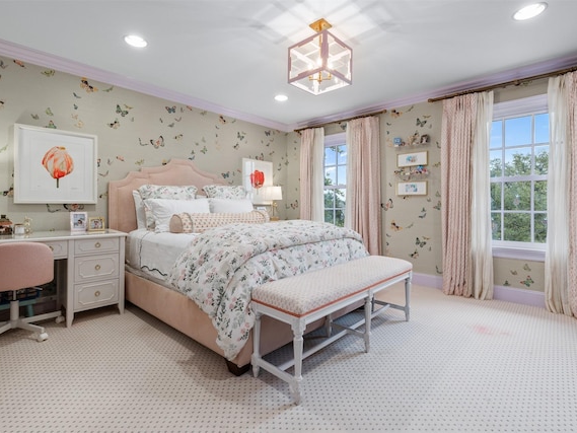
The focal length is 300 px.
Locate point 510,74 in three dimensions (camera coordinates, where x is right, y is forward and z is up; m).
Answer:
(2.32, 3.16, 1.48)

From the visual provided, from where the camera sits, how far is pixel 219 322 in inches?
72.6

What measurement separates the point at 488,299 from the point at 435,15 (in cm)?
283

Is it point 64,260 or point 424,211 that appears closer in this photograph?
point 64,260

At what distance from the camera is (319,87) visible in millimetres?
2664

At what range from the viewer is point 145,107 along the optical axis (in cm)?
354

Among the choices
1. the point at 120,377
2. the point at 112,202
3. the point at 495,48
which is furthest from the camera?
the point at 112,202

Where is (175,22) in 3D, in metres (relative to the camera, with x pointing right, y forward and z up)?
(-0.86, 2.32, 1.49)

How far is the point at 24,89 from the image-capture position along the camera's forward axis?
2.76m

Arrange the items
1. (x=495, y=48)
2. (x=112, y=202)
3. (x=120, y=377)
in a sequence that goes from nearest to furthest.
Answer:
(x=120, y=377)
(x=495, y=48)
(x=112, y=202)

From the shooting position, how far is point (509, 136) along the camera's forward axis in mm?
3390

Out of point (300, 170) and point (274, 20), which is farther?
point (300, 170)

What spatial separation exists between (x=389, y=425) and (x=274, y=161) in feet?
14.0

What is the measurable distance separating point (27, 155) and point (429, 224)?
4345 mm

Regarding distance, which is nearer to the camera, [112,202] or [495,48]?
[495,48]

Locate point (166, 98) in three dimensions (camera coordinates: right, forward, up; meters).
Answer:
(-1.49, 3.70, 1.44)

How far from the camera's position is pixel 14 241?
7.29 ft

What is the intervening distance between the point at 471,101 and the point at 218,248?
10.5 ft

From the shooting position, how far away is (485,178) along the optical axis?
3.32 metres

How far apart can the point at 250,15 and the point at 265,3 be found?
0.18m

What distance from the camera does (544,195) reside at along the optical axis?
126 inches

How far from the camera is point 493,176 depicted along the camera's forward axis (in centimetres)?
351

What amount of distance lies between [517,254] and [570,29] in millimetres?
2081
